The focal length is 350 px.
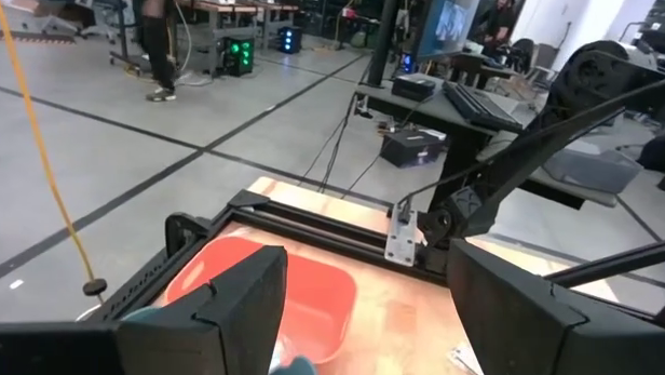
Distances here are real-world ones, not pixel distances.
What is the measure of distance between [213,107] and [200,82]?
76.4cm

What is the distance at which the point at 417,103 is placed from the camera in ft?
3.447

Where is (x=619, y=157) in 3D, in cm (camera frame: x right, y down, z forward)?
(73.4, -7.7, 88.3)

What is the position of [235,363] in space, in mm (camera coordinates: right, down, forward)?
(-18, 33, 65)

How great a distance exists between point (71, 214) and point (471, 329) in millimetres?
2157

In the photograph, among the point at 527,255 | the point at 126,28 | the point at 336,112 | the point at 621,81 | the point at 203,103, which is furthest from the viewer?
the point at 126,28

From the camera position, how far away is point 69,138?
2.380 meters

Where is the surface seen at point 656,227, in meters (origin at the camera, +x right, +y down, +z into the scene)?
(2.698, 0.332, 2.863)

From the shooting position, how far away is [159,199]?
6.551 feet

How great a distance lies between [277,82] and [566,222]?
11.484 feet

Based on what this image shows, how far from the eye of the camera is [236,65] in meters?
4.376

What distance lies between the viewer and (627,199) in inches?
129.01

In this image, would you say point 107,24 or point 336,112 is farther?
point 107,24

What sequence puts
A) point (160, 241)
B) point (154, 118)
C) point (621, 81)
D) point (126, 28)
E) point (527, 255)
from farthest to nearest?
point (126, 28) → point (154, 118) → point (160, 241) → point (527, 255) → point (621, 81)

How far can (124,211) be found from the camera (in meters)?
1.850

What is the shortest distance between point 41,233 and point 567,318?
82.52 inches

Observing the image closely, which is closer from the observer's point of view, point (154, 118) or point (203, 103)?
point (154, 118)

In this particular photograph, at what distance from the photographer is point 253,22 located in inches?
186.55

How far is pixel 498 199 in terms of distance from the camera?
485 millimetres

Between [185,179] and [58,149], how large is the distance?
864mm

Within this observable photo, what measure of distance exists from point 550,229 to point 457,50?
5.895 ft

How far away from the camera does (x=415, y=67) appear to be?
1.033m
